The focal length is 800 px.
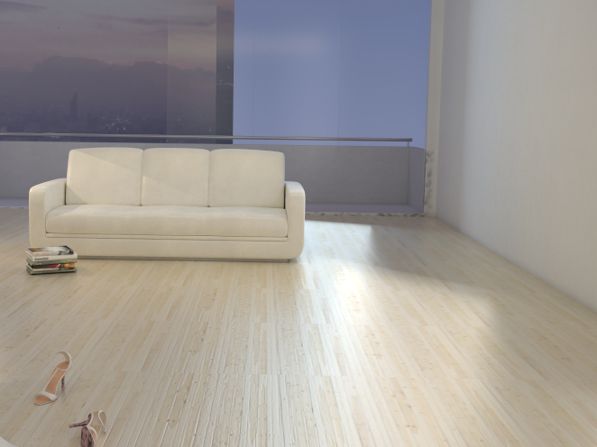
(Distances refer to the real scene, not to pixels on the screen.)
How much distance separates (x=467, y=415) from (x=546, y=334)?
1400mm

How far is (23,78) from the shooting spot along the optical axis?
13403 millimetres

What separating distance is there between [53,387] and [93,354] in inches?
21.6

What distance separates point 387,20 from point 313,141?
5.26 ft

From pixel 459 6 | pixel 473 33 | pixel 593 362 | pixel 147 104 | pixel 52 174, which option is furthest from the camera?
pixel 147 104

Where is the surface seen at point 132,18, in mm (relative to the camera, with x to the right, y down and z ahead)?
(-3101, -3828, 14679)

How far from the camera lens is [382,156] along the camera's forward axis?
30.7ft

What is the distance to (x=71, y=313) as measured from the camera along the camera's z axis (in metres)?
4.53

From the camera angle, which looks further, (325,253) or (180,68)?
(180,68)

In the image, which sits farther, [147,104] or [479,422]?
[147,104]

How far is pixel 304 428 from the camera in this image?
2.96m

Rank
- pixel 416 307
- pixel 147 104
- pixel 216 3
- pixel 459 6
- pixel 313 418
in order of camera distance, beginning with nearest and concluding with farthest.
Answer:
pixel 313 418 < pixel 416 307 < pixel 459 6 < pixel 216 3 < pixel 147 104

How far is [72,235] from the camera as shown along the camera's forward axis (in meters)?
6.17

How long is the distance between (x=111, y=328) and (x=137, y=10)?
11.6 metres

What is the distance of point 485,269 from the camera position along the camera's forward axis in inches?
246

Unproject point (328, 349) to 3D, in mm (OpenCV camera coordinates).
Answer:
(147, 621, 3984)

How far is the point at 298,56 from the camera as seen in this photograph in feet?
30.1

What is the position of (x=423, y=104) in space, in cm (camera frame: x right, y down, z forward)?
(143, -137, 931)

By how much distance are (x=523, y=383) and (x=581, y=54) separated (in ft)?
8.31

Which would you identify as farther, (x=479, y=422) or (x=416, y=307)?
(x=416, y=307)

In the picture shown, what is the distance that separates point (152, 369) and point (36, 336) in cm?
83

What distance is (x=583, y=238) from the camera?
513cm

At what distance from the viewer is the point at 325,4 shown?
9.11 m
